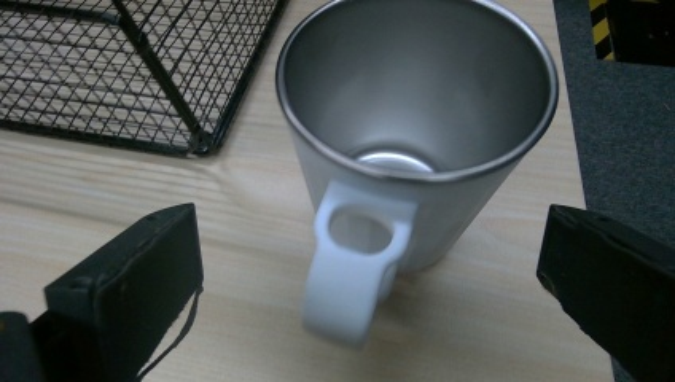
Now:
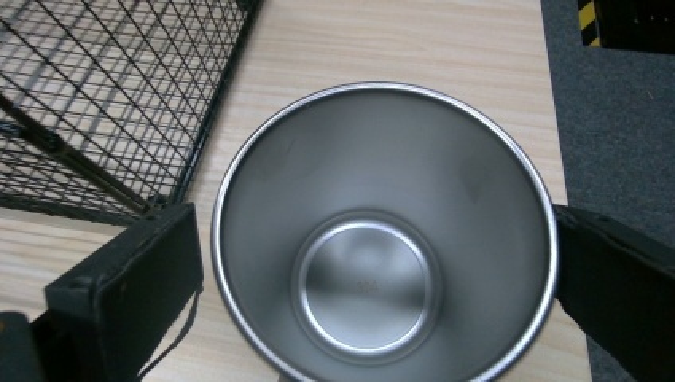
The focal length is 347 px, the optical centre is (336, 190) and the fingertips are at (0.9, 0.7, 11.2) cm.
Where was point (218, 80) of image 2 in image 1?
[259, 41]
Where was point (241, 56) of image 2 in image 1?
[276, 27]
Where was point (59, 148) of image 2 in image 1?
[144, 45]
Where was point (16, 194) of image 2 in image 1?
[83, 127]
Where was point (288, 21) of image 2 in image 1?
out of view
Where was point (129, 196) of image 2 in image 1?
[186, 111]
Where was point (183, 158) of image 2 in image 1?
[228, 94]
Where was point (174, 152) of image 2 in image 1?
[221, 87]
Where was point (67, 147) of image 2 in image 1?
[149, 46]
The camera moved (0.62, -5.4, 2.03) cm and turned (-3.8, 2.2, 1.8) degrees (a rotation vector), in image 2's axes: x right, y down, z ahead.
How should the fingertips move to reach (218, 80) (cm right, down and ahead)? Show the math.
Same point in image 1: (259, 41)
Lens distortion: small
Corrected for the turn = (259, 41) rotated by (3.8, -2.2, -1.8) degrees = (237, 14)
Disparity in y = 14 - 80 = -66 px
Pixels from centre = 14 - 190 = -176 px
Depth = (focal length * move down - pixels from centre * move ahead) / disparity = (347 * (-5.4) - (-176) * 2.03) / (-66) = (-1873.8 - (-357.28)) / (-66) = -1516.52 / (-66) = 23.0 cm
Right of the camera = (x - centre x) * depth / focal length = (218 - 336) * 23.0 / 347 = -7.8 cm
Down from the camera = (y - centre y) * depth / focal length = (80 - 190) * 23.0 / 347 = -7.3 cm
Offset = (right, down, depth) - fingertips = (-7.8, -7.3, 23.0) - (0.9, 0.7, 11.2) = (-8.7, -8.0, 11.8) cm
Between the fingers? no
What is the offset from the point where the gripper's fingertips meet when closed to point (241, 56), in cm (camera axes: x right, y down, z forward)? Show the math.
Same point in image 1: (276, 27)
Lens distortion: small
Corrected for the turn = (276, 27) rotated by (3.8, -2.2, -1.8) degrees = (254, -1)
Disparity in y = -1 - 56 = -57 px
Pixels from centre = -1 - 190 = -191 px
Depth = (focal length * move down - pixels from centre * move ahead) / disparity = (347 * (-5.4) - (-191) * 2.03) / (-57) = (-1873.8 - (-387.73)) / (-57) = -1486.07 / (-57) = 26.1 cm
Right of the camera = (x - centre x) * depth / focal length = (241 - 336) * 26.1 / 347 = -7.1 cm
Down from the camera = (y - centre y) * depth / focal length = (56 - 190) * 26.1 / 347 = -10.1 cm
Offset = (right, down, depth) - fingertips = (-7.1, -10.1, 26.1) - (0.9, 0.7, 11.2) = (-8.0, -10.8, 14.9) cm
Between the fingers? no
